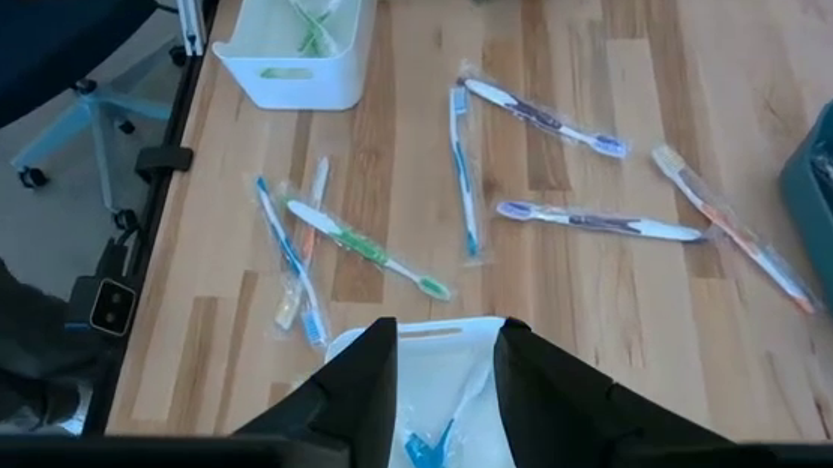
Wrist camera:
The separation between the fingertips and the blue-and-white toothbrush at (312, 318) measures 327 mm.
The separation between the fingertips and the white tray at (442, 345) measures 273 mm.
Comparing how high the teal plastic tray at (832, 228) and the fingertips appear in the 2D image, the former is higher.
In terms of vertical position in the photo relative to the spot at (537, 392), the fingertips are further up.
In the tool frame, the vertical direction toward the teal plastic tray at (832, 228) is down.
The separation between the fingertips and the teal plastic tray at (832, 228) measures 410 mm.
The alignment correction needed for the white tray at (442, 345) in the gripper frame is 21 mm to the right and 141 mm down.
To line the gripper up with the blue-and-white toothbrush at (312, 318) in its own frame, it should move 87 mm to the left and 144 mm down.
